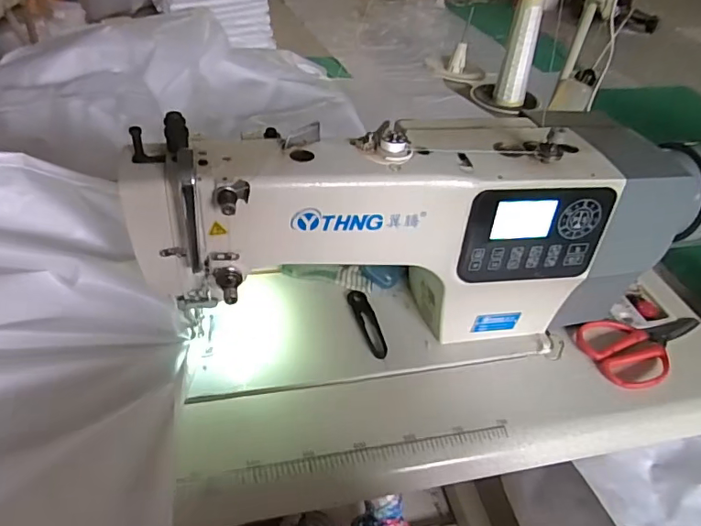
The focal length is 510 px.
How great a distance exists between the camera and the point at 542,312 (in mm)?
613

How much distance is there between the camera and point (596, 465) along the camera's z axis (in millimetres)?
731

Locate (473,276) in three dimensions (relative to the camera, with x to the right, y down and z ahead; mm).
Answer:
(124, 13, 517)

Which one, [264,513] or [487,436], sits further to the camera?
[487,436]

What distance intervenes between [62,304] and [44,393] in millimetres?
101

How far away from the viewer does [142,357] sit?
533 mm

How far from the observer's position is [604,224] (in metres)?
0.514

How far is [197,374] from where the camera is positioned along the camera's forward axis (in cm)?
53.8

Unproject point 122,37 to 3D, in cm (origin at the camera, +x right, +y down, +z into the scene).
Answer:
(-50.2, -49.6, 111.7)

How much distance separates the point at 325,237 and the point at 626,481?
60.1 cm

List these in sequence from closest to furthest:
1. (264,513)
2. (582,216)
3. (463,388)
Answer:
1. (264,513)
2. (582,216)
3. (463,388)

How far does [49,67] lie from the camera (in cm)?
113.4

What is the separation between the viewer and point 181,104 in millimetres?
1067

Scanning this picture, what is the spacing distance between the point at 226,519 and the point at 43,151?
106.7 cm

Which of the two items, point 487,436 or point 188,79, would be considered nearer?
point 487,436

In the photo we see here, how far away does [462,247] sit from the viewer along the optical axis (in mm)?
497

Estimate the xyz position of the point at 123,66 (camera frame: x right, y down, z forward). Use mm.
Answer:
(-514, -444, 1150)

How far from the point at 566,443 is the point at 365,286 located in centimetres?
28.6

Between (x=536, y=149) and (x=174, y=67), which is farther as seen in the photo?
(x=174, y=67)

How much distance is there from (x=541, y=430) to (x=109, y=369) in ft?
1.468

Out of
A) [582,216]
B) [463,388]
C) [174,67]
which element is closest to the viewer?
[582,216]

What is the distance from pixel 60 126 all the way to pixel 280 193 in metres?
1.000

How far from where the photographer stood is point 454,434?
0.523 metres
